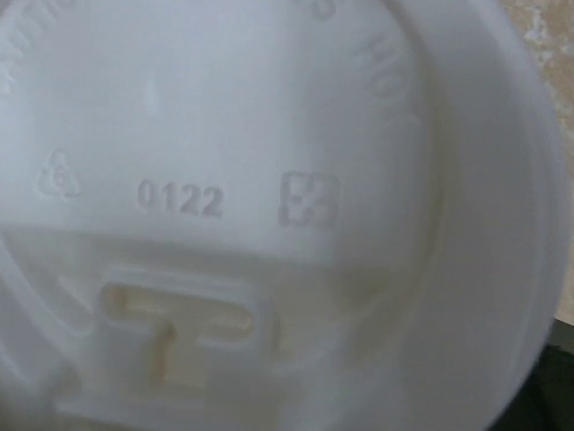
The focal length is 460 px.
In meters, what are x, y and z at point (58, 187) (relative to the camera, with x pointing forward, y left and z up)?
(0.063, 0.032, 0.004)

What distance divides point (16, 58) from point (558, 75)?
0.157 meters

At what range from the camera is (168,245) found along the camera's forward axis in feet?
0.202

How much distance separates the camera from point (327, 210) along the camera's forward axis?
60 mm

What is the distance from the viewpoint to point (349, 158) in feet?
0.194

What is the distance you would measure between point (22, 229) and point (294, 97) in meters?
0.042

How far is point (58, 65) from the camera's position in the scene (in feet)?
0.201

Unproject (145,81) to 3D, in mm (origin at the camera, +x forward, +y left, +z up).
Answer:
(61, 19, 18)

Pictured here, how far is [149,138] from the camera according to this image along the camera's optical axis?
6.2cm

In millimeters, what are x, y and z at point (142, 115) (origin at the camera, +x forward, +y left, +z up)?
(62, 20, 14)

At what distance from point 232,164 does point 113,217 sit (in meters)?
0.018

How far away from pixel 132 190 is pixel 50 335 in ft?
0.078

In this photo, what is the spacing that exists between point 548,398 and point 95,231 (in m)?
0.072

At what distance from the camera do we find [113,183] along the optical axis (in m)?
0.062

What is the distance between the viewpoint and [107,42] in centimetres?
6.1

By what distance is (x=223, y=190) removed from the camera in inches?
2.40

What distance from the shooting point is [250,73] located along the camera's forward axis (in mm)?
60
